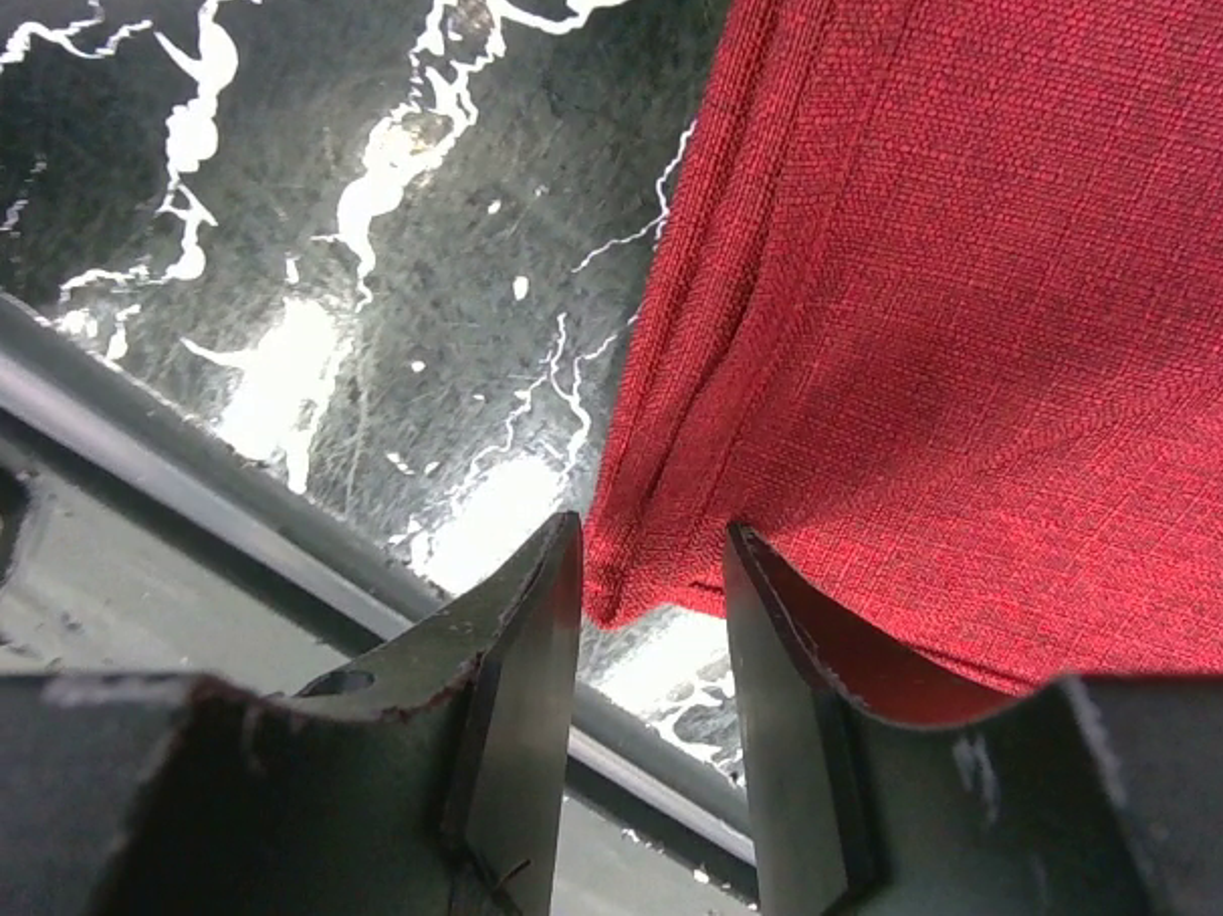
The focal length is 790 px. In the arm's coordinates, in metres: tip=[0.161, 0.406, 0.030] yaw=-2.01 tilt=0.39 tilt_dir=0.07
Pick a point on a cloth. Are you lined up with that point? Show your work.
Cloth: at (961, 341)
Going straight down, the gripper lands at: (650, 525)
Error right in the picture ≈ 0.051 m
Error up in the picture ≈ 0.042 m
Picture right, in the arm's axes = (cos(yaw), sin(yaw)) = (cos(-2.01), sin(-2.01)) = (-0.425, -0.905)
Picture up, in the arm's axes = (-sin(yaw), cos(yaw)) = (0.905, -0.425)
Move = error right × picture right + error up × picture up = 0.051 × (-0.425, -0.905) + 0.042 × (0.905, -0.425) = (0.016, -0.064) m
New position = tip + move = (0.161, 0.406) + (0.016, -0.064) = (0.177, 0.342) m
Length of the move = √(0.016² + (-0.064)²) = 0.066 m
Lined up (within 0.02 m)? 0.066 ≥ 0.02, so no
